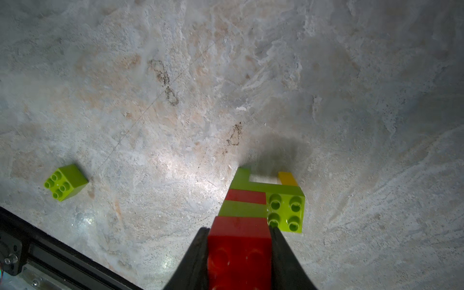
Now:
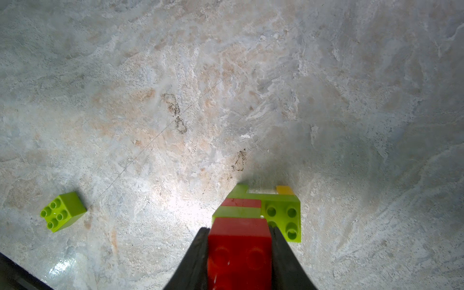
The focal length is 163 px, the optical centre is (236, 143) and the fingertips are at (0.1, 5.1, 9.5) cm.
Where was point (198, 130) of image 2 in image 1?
[190, 102]
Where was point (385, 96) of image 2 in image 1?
[404, 61]
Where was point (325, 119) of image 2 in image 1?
[330, 89]
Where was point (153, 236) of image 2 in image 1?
[153, 206]
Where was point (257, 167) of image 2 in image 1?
[253, 141]
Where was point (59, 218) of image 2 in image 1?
[62, 189]
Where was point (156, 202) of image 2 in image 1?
[153, 174]
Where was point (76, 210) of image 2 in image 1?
[78, 181]
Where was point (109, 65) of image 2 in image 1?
[87, 26]
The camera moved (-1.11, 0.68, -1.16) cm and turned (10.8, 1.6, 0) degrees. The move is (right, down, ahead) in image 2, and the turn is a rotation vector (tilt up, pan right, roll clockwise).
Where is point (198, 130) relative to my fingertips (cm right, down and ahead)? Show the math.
Match in image 1: (190, 102)
Lens distortion: small
With the camera's turn undone = (190, 102) rotated by (-10.8, -1.6, 0) degrees = (186, 133)
Parallax in x = 186 - 198 = -12 px
Pixels from centre = 186 - 236 = -50 px
Depth = (focal length · move right - pixels from centre · move ahead) / parallax = (163 · (-1.11) - (-50) · (-1.16)) / (-12) = (-180.93 - 58) / (-12) = -238.93 / (-12) = 19.9 cm
Right of the camera ≈ -4.6 cm
Down from the camera ≈ -1.4 cm
Offset = (right, down, depth) - fingertips = (-4.6, -1.4, 19.9) - (0.1, 5.1, 9.5) = (-4.7, -6.5, 10.4) cm
Would the fingertips close on that exact spot? no
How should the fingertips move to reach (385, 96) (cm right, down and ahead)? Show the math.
Match in image 1: (404, 61)
Lens distortion: small
With the camera's turn undone = (404, 61) rotated by (-10.8, -1.6, 0) degrees = (384, 98)
Parallax in y = 98 - 96 = 2 px, too small to triangulate
Depth by eye ≈ 18.8 cm
Right of the camera ≈ 17.2 cm
Down from the camera ≈ -5.0 cm
Offset = (right, down, depth) - fingertips = (17.2, -5.0, 18.8) - (0.1, 5.1, 9.5) = (17.1, -10.1, 9.3) cm
Would the fingertips close on that exact spot? no
